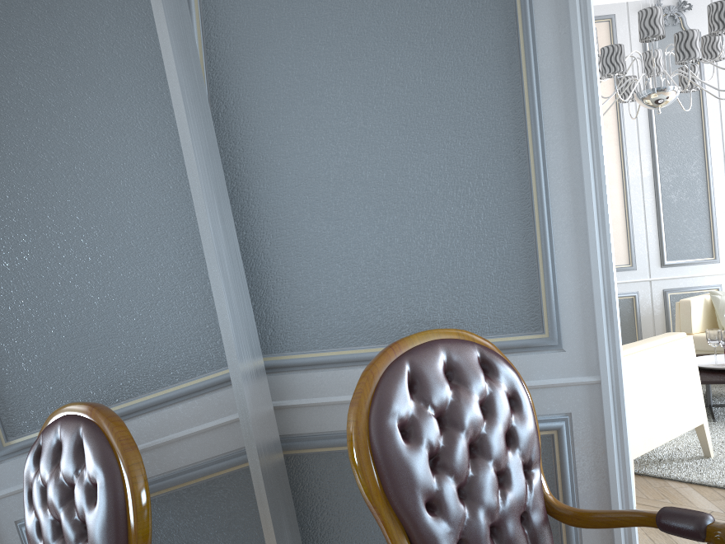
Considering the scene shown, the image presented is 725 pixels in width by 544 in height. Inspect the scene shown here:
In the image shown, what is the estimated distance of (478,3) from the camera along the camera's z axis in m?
1.72

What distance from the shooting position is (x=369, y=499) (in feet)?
4.41

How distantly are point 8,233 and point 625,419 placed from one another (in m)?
1.47

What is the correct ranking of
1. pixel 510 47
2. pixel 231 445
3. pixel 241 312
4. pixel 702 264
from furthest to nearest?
pixel 702 264 → pixel 510 47 → pixel 241 312 → pixel 231 445

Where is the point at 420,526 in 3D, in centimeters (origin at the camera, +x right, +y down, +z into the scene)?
(11, 47, 134)

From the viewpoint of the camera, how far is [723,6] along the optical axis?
11.4 ft

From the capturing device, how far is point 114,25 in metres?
1.13

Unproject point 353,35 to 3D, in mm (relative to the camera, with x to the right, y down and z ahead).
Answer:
(-23, -560, 1727)

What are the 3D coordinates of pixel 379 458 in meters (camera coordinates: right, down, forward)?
(0.03, 0.35, 1.35)

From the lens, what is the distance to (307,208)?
1740 millimetres

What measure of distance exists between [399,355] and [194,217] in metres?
0.49

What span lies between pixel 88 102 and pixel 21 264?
0.34m

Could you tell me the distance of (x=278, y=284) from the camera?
68.8 inches

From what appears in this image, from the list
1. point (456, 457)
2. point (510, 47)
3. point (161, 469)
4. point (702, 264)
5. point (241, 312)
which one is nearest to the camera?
point (161, 469)

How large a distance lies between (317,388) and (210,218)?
0.52 metres

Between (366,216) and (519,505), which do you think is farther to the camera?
(366,216)

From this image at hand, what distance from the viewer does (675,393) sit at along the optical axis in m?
3.00

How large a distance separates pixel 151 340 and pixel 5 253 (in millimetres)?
358

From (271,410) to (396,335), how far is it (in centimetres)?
34

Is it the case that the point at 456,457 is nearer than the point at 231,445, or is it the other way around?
the point at 231,445

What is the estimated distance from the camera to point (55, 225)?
2.58 feet

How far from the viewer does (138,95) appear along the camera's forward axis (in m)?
1.19

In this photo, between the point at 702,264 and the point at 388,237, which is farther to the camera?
the point at 702,264
